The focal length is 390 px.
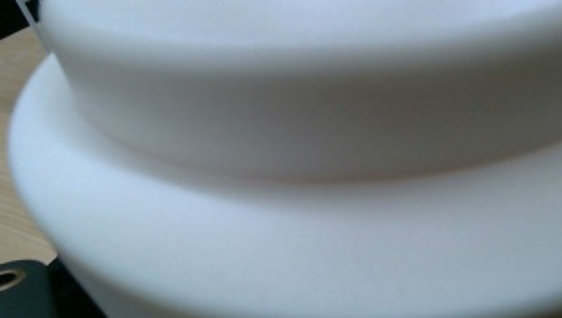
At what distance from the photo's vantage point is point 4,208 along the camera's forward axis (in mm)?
296

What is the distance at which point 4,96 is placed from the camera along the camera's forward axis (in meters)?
0.433

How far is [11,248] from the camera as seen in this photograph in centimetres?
26.5

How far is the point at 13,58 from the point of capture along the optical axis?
1.671 ft

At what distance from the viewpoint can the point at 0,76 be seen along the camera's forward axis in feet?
1.558

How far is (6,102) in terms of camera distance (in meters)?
0.423

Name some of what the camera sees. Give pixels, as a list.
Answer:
- jar [364,161]
